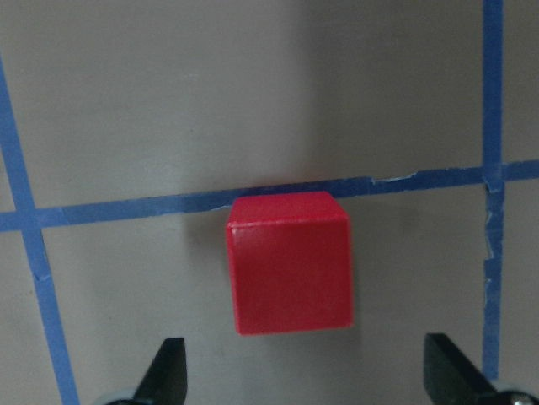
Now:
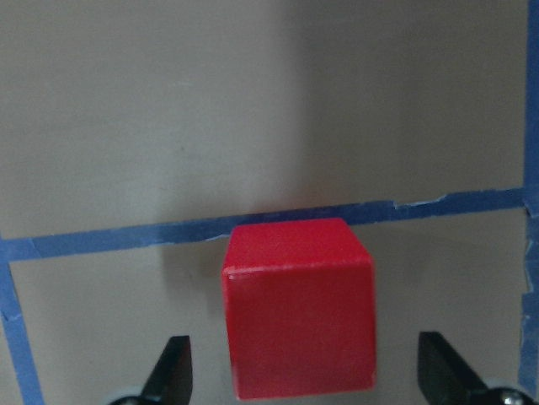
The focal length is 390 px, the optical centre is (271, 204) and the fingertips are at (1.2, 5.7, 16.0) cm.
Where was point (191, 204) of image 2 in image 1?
[199, 179]
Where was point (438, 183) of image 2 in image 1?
[409, 162]
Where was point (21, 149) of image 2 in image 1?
[54, 131]
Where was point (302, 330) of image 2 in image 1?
[291, 274]
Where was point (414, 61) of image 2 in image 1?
[388, 57]
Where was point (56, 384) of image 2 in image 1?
[79, 337]
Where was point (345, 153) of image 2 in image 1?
[331, 136]
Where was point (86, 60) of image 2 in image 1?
[110, 55]
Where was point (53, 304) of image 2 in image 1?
[78, 265]
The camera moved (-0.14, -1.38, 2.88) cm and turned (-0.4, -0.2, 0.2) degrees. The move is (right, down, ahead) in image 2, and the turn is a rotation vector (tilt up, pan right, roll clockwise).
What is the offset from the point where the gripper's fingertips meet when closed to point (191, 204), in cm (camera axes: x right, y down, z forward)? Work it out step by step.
Same point in image 1: (199, 179)
Lens distortion: small
Corrected for the turn = (199, 179) rotated by (0.4, 0.2, -0.2) degrees = (200, 177)
Shift in y = 177 − 204 = -27 px
Pixels from centre = 177 − 204 = -27 px
Depth = (focal length × move down − pixels from centre × move ahead) ÷ shift = (390 × (-1.38) − (-27) × 2.88) ÷ (-27) = (-538.2 − (-77.76)) ÷ (-27) = -460.44 ÷ (-27) = 17.1 cm
Right of the camera = (x − centre x) × depth ÷ focal length = (191 − 271) × 17.1 ÷ 390 = -3.5 cm
Down from the camera = (y − centre y) × depth ÷ focal length = (204 − 204) × 17.1 ÷ 390 = 0.0 cm
From the fingertips = (right, down, depth) − fingertips = (-3.5, 0.0, 17.1) − (1.2, 5.7, 16.0) = (-4.7, -5.7, 1.1) cm
Between the fingers? no
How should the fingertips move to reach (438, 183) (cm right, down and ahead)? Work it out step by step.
Same point in image 1: (409, 162)
Lens distortion: small
Corrected for the turn = (409, 162) rotated by (0.4, 0.2, -0.2) degrees = (410, 159)
Shift in x = 410 − 438 = -28 px
Pixels from centre = 410 − 271 = 139 px
Depth = (focal length × move right − pixels from centre × move ahead) ÷ shift = (390 × (-0.14) − 139 × 2.88) ÷ (-28) = (-54.6 − 400.32) ÷ (-28) = -454.92 ÷ (-28) = 16.2 cm
Right of the camera = (x − centre x) × depth ÷ focal length = (438 − 271) × 16.2 ÷ 390 = 6.9 cm
Down from the camera = (y − centre y) × depth ÷ focal length = (183 − 204) × 16.2 ÷ 390 = -0.9 cm
From the fingertips = (right, down, depth) − fingertips = (6.9, -0.9, 16.2) − (1.2, 5.7, 16.0) = (5.7, -6.6, 0.2) cm
Between the fingers? no
